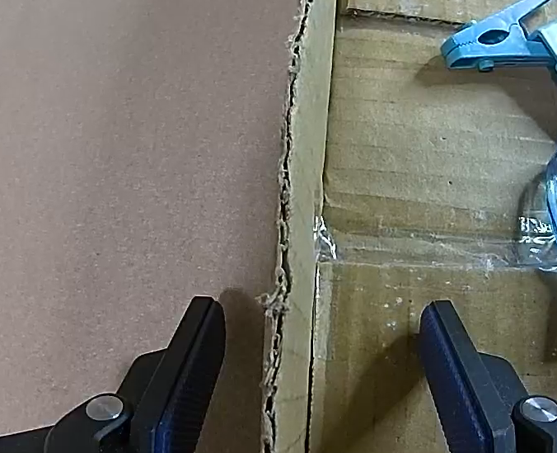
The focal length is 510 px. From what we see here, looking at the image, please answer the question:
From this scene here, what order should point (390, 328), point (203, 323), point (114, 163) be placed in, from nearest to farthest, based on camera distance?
point (203, 323)
point (390, 328)
point (114, 163)

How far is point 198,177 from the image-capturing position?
15.4cm

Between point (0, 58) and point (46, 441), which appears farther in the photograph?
point (0, 58)

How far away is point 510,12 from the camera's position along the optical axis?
148mm

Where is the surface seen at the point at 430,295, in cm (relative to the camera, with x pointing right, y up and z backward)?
(4.1, -1.9, -13.4)

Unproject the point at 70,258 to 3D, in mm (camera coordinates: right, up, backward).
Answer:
(-64, -11, -147)

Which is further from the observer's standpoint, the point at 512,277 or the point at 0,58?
the point at 0,58

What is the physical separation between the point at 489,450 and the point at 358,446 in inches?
2.18

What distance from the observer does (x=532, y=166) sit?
5.73 inches

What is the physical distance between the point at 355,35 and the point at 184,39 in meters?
0.060

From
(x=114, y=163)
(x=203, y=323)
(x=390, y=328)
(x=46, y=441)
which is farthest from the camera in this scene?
(x=114, y=163)

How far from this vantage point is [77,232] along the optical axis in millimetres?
150

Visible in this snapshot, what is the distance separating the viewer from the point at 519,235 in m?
0.138

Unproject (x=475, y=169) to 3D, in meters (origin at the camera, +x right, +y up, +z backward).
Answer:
(0.060, 0.017, -0.146)

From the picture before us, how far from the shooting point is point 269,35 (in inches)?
6.64

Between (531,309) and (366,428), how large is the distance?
0.187 ft

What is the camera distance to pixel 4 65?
171mm

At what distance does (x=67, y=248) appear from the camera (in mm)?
148

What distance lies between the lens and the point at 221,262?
0.145 metres

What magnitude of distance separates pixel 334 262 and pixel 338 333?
0.064ft

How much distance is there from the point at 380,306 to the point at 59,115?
0.123 metres

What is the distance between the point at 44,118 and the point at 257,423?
12.2 cm

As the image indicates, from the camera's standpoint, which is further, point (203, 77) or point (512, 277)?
point (203, 77)
